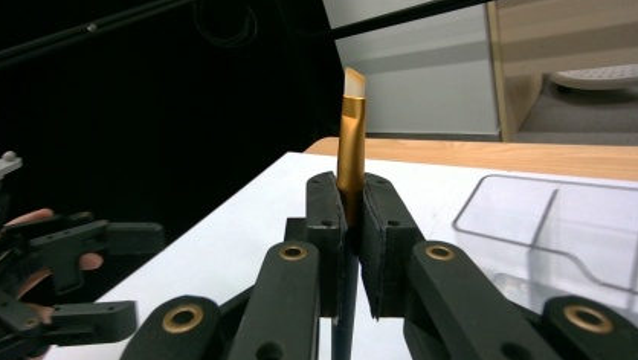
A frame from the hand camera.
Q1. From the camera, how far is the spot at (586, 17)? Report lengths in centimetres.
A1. 105.1 cm.

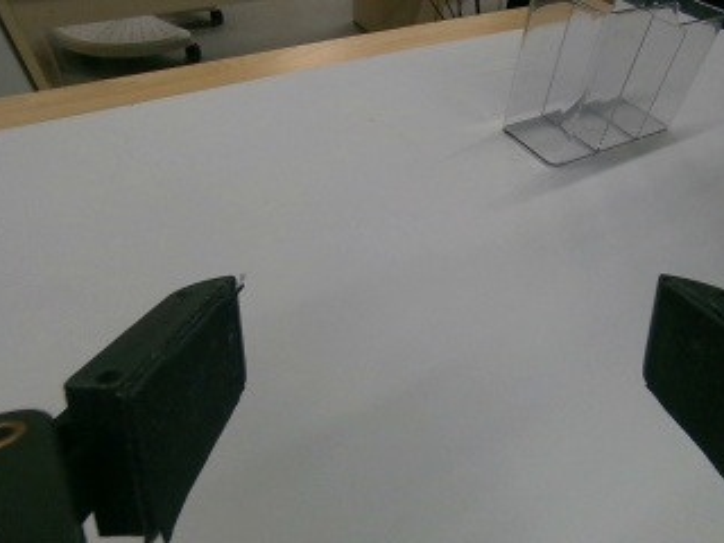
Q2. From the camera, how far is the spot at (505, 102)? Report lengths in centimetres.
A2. 39.0 cm.

